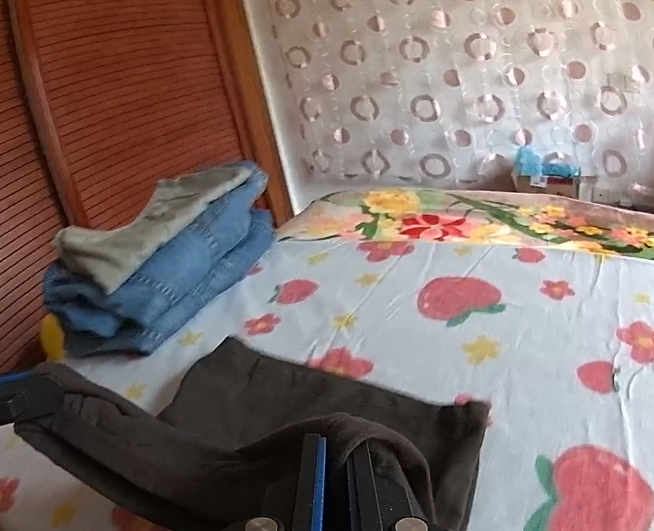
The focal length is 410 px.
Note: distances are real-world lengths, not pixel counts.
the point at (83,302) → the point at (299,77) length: 2.12 m
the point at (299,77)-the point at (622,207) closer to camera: The point at (622,207)
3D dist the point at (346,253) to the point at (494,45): 1.76 m
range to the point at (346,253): 0.48 m
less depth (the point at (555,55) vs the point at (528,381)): The point at (528,381)
